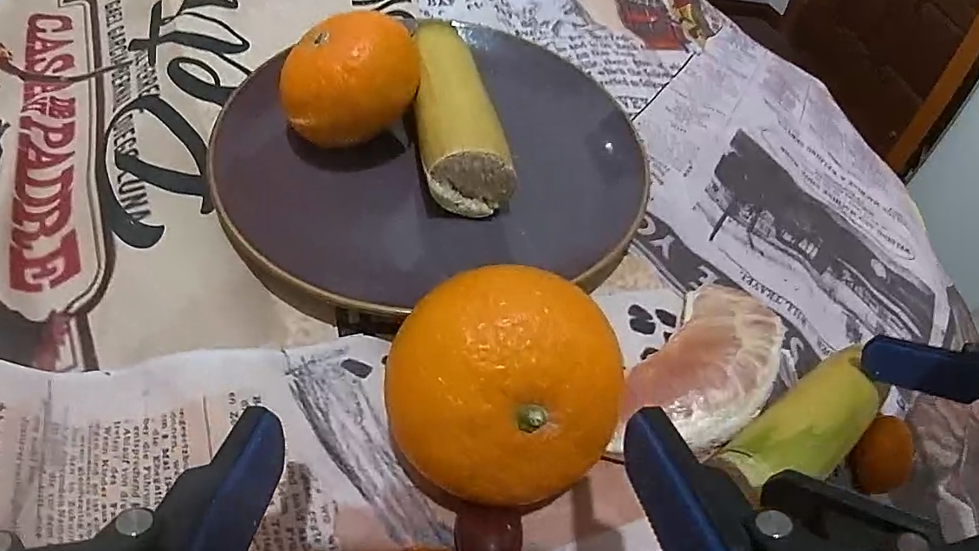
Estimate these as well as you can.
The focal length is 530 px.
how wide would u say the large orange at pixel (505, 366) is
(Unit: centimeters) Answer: Approximately 6.1 centimeters
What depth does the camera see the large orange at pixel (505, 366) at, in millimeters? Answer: Approximately 123 millimeters
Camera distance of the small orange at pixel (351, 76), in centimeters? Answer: Approximately 19.9 centimeters
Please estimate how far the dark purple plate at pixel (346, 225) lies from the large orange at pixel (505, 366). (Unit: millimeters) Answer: Approximately 107 millimeters
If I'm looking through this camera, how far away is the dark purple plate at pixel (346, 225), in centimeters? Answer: Approximately 20.6 centimeters
